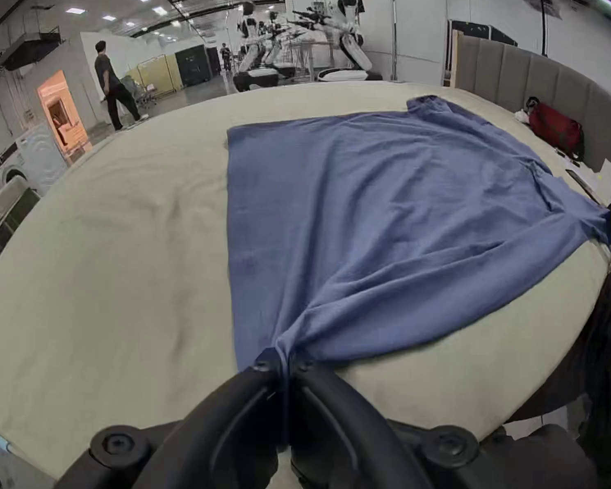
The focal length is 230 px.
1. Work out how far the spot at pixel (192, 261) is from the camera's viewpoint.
19.3 centimetres
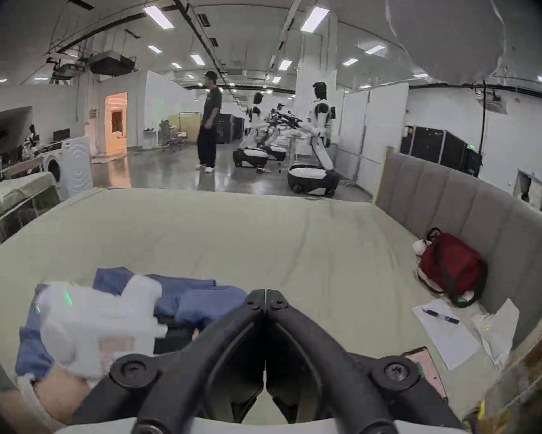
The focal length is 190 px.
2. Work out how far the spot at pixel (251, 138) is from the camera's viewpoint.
361.6 centimetres
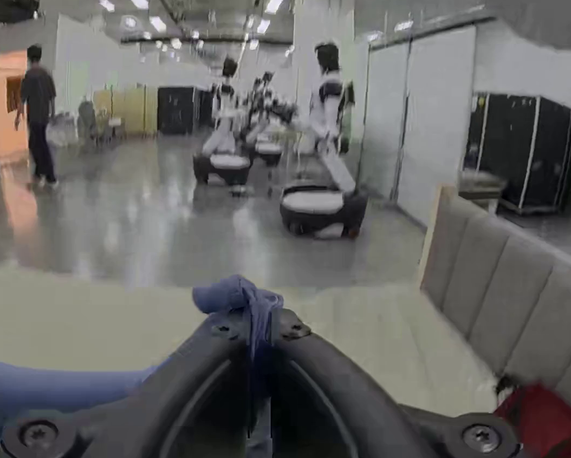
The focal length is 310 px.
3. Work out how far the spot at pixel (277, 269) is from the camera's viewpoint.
206.5 centimetres
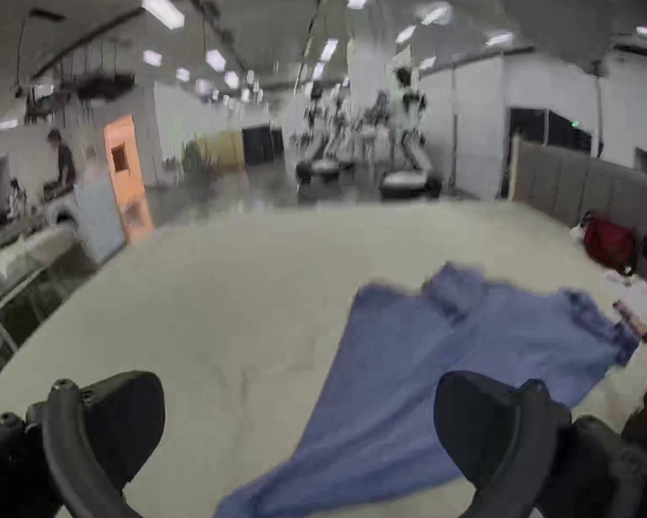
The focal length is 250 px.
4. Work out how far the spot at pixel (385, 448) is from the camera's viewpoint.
22.8 centimetres
